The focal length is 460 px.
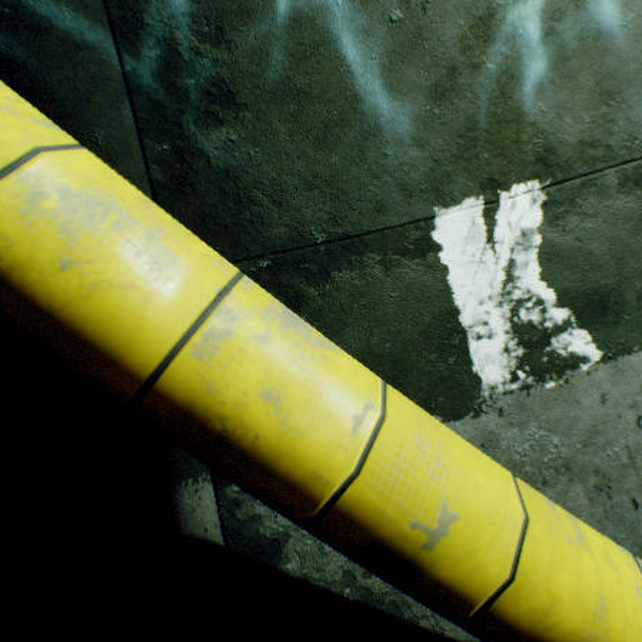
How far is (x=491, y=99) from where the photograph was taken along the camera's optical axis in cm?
214

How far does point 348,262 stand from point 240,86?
0.94 m

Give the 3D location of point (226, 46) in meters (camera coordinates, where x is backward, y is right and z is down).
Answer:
(-1.91, -0.41, -1.19)

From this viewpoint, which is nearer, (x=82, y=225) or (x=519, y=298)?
(x=82, y=225)

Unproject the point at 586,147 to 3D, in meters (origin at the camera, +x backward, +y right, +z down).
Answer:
(-2.17, 1.35, -0.88)

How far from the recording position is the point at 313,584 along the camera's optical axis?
2.05 m

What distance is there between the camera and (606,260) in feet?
7.20

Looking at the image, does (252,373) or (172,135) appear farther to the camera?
(172,135)

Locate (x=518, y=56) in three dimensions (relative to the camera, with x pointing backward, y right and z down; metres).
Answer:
(-2.06, 0.96, -1.28)

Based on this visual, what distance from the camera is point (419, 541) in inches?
44.2

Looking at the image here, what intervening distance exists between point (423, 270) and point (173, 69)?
1.45 meters

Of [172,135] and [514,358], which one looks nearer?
[172,135]

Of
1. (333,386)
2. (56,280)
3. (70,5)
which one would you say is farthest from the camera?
(70,5)

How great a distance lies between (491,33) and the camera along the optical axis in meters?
2.02

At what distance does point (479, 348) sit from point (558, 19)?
63.6 inches

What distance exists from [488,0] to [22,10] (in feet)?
6.40

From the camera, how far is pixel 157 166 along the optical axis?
203 centimetres

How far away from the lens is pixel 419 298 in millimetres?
2243

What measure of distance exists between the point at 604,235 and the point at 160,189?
2.16 meters

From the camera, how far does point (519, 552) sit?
3.85 ft

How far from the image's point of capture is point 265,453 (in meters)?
1.06

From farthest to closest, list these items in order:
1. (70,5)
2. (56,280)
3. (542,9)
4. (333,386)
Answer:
(542,9) > (70,5) > (333,386) > (56,280)

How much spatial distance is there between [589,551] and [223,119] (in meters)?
2.08
